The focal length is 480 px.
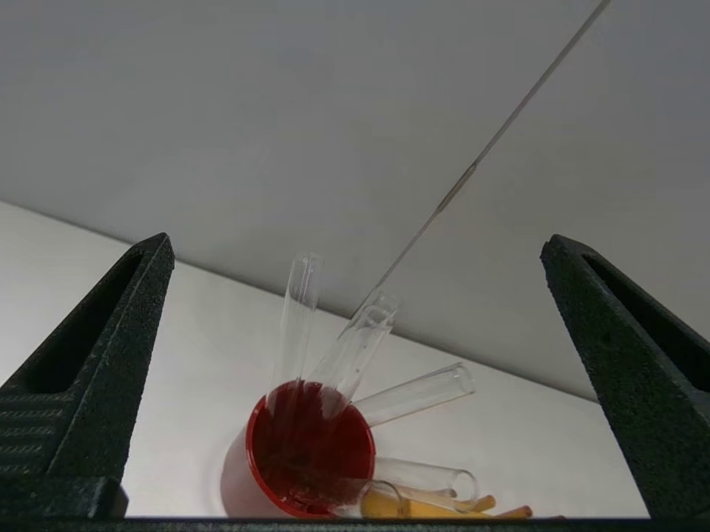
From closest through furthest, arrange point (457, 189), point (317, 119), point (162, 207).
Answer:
1. point (317, 119)
2. point (457, 189)
3. point (162, 207)

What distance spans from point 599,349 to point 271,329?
34.6cm

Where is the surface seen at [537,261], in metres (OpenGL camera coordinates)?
(0.151, 0.004, -0.408)

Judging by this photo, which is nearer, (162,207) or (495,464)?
(162,207)

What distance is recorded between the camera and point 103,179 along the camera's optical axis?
368 mm

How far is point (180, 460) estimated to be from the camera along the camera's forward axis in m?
0.324

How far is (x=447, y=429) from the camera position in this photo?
1.436 ft

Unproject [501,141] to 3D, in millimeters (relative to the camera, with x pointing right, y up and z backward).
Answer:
(98, 84, -326)

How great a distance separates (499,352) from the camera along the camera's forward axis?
0.514 metres

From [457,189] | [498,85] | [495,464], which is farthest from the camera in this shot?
[495,464]

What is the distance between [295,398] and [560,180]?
0.237 meters

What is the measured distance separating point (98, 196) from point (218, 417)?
0.680ft

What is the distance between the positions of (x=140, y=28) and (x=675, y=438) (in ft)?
1.051

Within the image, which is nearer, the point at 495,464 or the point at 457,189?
the point at 457,189

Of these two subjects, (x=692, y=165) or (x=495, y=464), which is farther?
(x=495, y=464)

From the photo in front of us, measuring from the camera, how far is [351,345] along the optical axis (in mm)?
438

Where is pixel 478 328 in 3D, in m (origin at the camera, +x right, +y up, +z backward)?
(0.122, -0.062, -0.486)

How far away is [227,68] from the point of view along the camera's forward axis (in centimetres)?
29.6

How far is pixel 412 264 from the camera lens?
42.4cm

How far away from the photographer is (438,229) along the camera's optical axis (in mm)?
390

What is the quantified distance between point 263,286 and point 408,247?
5.76 inches

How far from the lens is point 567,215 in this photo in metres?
0.369

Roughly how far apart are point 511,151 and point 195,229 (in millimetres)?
259
